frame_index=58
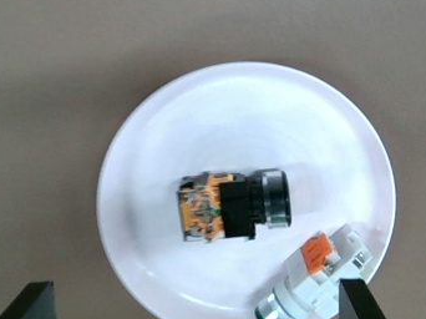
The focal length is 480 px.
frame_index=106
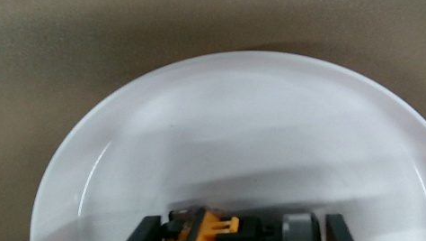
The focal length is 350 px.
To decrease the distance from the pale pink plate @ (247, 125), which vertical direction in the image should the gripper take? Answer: up
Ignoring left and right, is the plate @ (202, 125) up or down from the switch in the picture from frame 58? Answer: up
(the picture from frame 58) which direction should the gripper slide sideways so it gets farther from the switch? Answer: left
